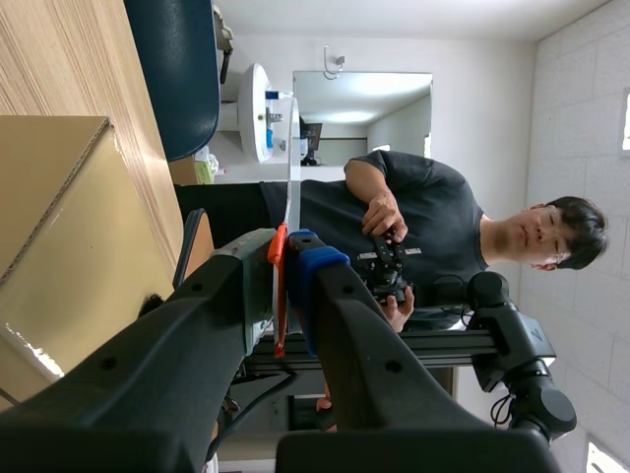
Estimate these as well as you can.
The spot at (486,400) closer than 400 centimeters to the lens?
yes
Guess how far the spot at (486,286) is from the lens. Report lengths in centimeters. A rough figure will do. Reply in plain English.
Roughly 96 centimeters from the viewpoint.
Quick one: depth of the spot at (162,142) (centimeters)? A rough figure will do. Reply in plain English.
The camera is 53 centimeters from the spot at (162,142).
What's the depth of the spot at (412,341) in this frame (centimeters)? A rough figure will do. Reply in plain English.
The depth is 85 centimeters.
